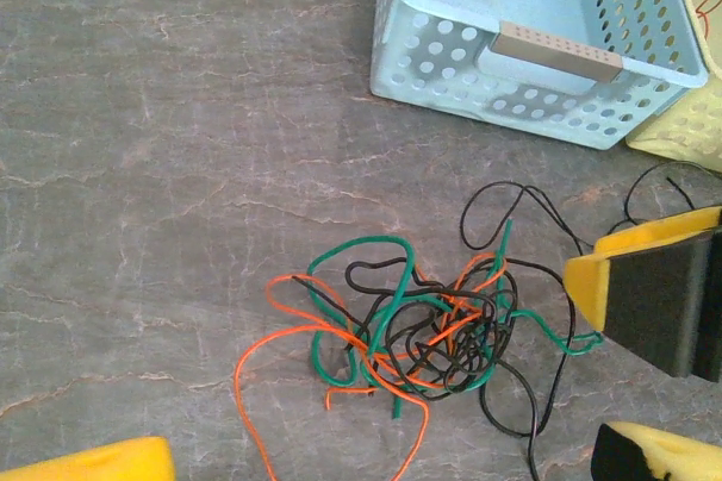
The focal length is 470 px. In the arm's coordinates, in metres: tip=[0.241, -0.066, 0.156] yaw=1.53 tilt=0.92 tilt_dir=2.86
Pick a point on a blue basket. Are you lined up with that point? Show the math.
Blue basket: at (567, 64)
Spot straight below the gripper: (296, 472)
Gap right in the picture ≈ 0.133 m
Gap up in the picture ≈ 0.217 m
Picture right, in the arm's axes = (cos(yaw), sin(yaw)) = (cos(1.53), sin(1.53)) = (0.041, 0.999)
Picture up, in the arm's axes = (-sin(yaw), cos(yaw)) = (-0.999, 0.041)
Move = gap right × picture right + gap up × picture up = 0.133 × (0.041, 0.999) + 0.217 × (-0.999, 0.041) = (-0.211, 0.142) m
Goal = tip + move = (0.241, -0.066) + (-0.211, 0.142) = (0.030, 0.076) m
Distance to move = √((-0.211)² + 0.142²) = 0.254 m
Lined up (within 0.02 m)? 0.254 ≥ 0.02, so no
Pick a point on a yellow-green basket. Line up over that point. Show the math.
Yellow-green basket: at (710, 130)
Spot straight below the gripper: (296, 472)
Gap right in the picture ≈ 0.277 m
Gap up in the picture ≈ 0.227 m
Picture right, in the arm's axes = (cos(yaw), sin(yaw)) = (cos(1.53), sin(1.53)) = (0.041, 0.999)
Picture up, in the arm's axes = (-sin(yaw), cos(yaw)) = (-0.999, 0.041)
Move = gap right × picture right + gap up × picture up = 0.277 × (0.041, 0.999) + 0.227 × (-0.999, 0.041) = (-0.215, 0.286) m
Goal = tip + move = (0.241, -0.066) + (-0.215, 0.286) = (0.026, 0.220) m
Distance to move = √((-0.215)² + 0.286²) = 0.358 m
Already lined up (within 0.02 m)? 0.358 ≥ 0.02, so no
